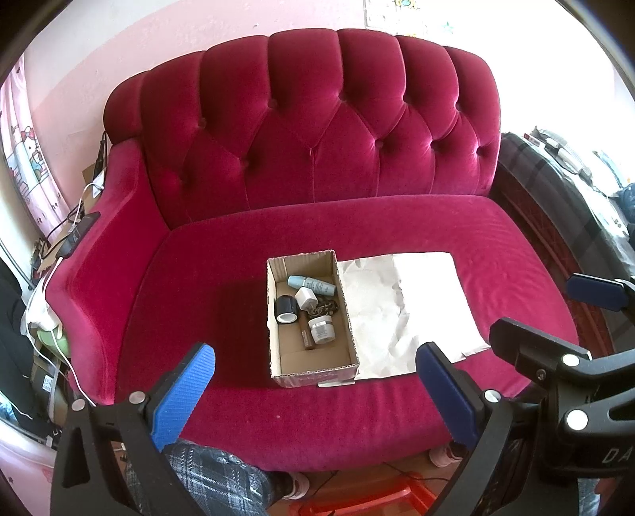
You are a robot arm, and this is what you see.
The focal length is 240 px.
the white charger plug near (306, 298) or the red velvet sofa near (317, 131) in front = the white charger plug
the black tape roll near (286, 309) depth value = 15.6 inches
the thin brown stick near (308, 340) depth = 14.9 inches
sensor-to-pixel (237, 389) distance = 13.6 inches
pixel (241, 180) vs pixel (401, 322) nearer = pixel (401, 322)
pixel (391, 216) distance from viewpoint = 23.2 inches
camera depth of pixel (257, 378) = 14.1 inches
